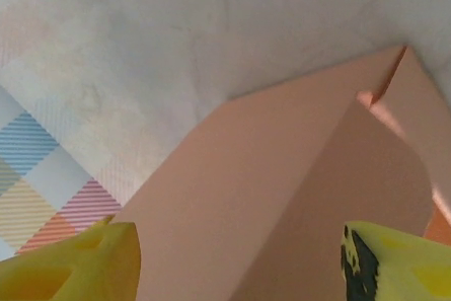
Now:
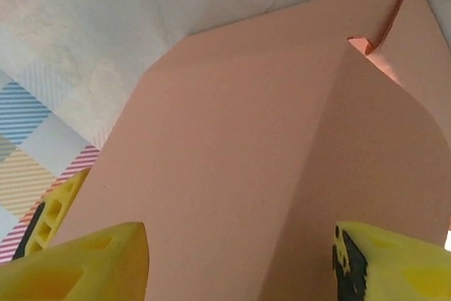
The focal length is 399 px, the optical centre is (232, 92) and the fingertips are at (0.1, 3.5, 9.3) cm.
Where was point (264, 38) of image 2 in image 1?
[296, 94]
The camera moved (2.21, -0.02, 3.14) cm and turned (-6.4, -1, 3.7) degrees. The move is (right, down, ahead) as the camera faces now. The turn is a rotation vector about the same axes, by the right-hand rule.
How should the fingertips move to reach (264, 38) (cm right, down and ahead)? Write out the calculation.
Same point in image 1: (296, 94)
Lens distortion: small
With the camera's turn undone = (296, 94) rotated by (6.4, 1, -3.7) degrees = (302, 45)
Parallax in x = 302 − 264 = 38 px
Pixels from centre = 302 − 232 = 70 px
Depth = (focal length × move right − pixels from centre × move ahead) / parallax = (399 × 2.21 − 70 × 3.14) / 38 = (881.79 − 219.8) / 38 = 661.99 / 38 = 17.4 cm
Right of the camera = (x − centre x) × depth / focal length = (264 − 232) × 17.4 / 399 = 1.4 cm
Down from the camera = (y − centre y) × depth / focal length = (38 − 92) × 17.4 / 399 = -2.4 cm
Offset = (right, down, depth) − fingertips = (1.4, -2.4, 17.4) − (0.1, 3.5, 9.3) = (1.3, -5.9, 8.1) cm
If I closed now, would that point be between the fingertips? no
